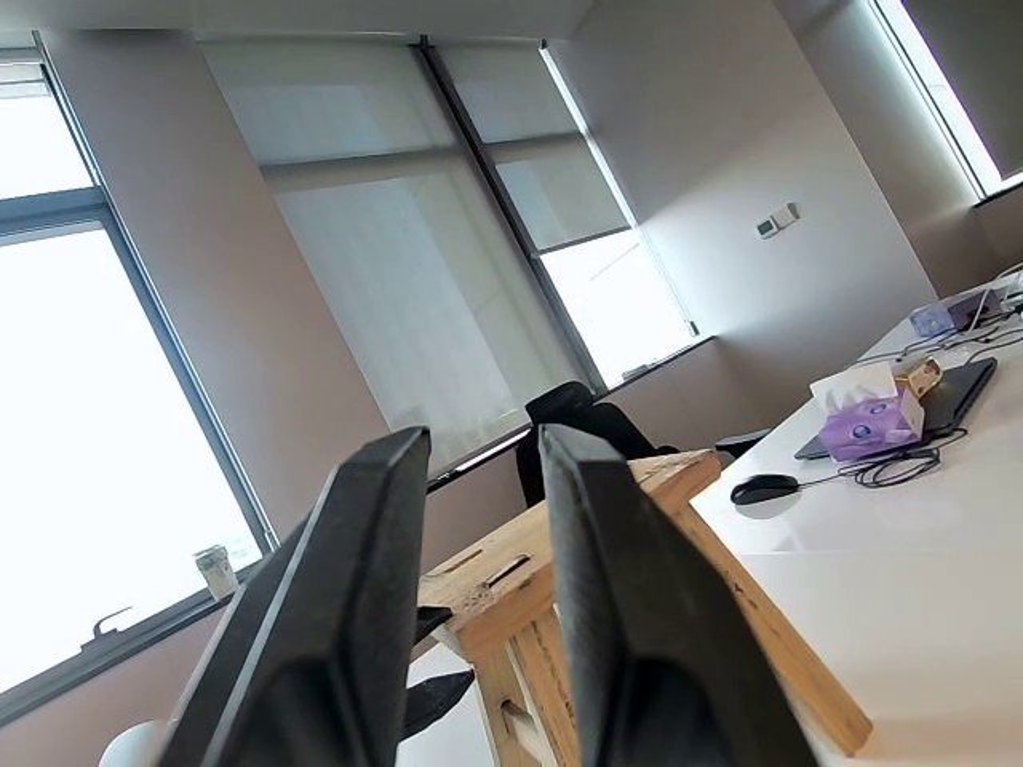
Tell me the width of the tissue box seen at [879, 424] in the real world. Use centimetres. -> 7.9 centimeters
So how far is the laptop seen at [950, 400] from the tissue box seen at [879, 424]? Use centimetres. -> 15.7 centimeters
